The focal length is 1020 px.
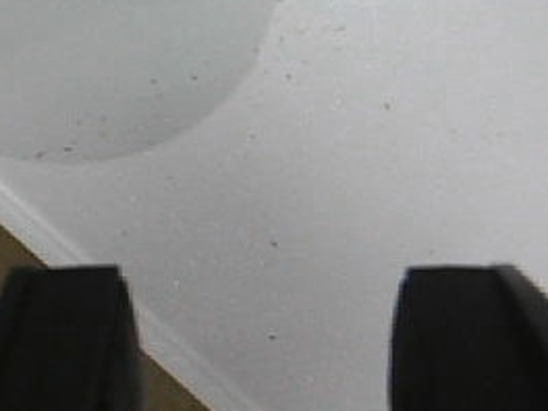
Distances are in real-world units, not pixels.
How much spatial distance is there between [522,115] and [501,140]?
0.012 metres

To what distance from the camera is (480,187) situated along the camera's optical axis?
340mm

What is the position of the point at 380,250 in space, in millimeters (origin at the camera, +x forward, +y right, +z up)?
(331, 34, -14)

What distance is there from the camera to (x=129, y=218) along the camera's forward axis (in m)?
0.326

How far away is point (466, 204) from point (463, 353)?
0.244 metres

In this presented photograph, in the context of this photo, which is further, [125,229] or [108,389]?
[125,229]

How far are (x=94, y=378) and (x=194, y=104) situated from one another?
0.833 ft

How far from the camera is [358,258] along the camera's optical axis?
0.329 meters

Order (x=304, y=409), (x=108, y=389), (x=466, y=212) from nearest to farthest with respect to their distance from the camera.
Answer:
(x=108, y=389)
(x=304, y=409)
(x=466, y=212)

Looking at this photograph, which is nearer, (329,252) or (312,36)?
(329,252)

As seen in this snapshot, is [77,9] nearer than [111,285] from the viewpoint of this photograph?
No

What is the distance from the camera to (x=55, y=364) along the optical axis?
3.65 inches

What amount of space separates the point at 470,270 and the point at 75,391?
0.042 metres

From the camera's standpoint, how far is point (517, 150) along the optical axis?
345mm

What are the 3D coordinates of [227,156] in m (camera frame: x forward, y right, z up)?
(0.335, -0.015, 0.016)

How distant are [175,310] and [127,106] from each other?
0.069 meters

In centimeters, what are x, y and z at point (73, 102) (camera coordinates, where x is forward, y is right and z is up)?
(33.6, -6.6, 3.4)

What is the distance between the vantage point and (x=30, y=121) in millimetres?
333

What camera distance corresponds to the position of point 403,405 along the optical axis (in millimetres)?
110

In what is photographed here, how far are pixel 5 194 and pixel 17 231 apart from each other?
0.013m

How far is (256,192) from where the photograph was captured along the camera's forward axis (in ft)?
1.092

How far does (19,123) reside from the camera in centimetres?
33.2

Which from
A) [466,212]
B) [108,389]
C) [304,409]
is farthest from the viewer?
[466,212]
